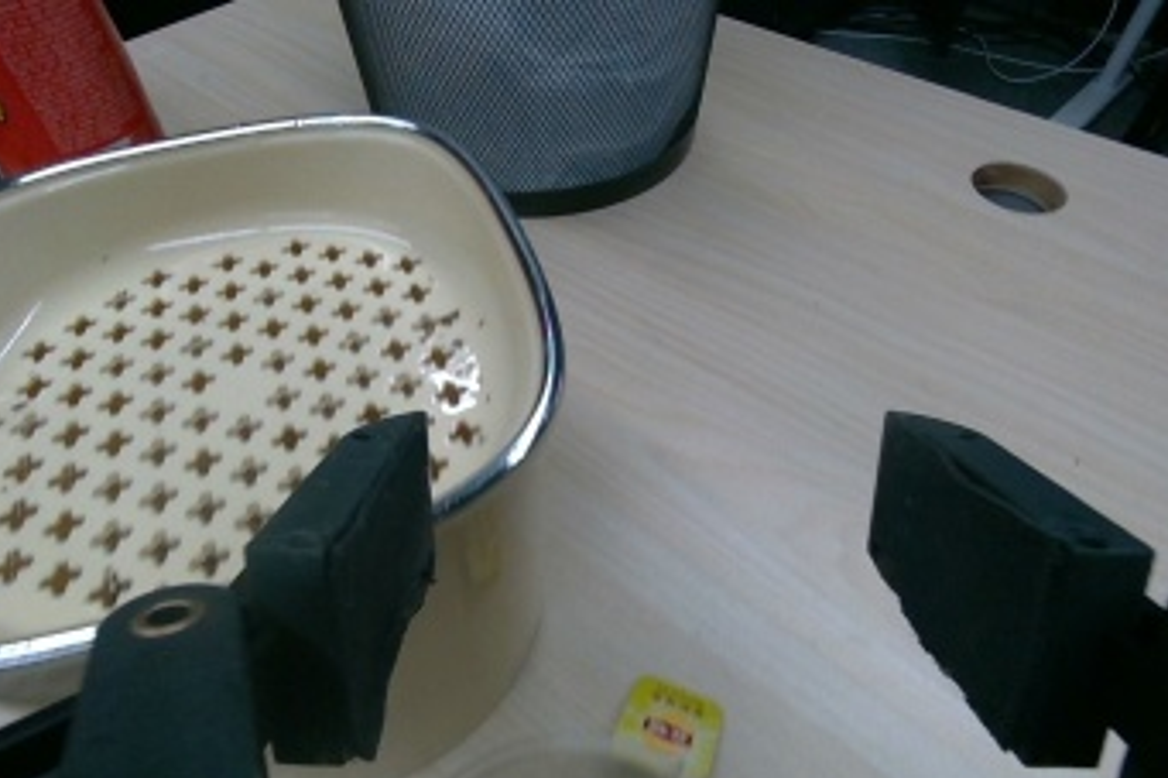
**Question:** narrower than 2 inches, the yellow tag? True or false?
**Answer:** true

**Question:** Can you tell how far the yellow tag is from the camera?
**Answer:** about 8.9 inches

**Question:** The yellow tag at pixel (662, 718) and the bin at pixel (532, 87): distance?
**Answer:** about 10.7 inches

